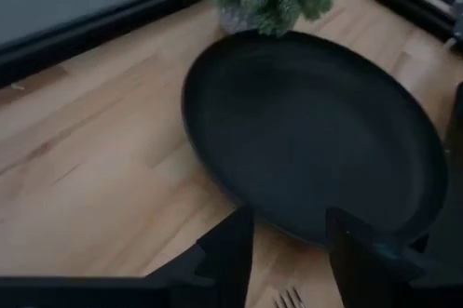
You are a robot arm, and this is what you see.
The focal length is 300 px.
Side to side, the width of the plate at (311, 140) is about 25 centimeters.
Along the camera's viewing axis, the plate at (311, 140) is 29 centimeters out.
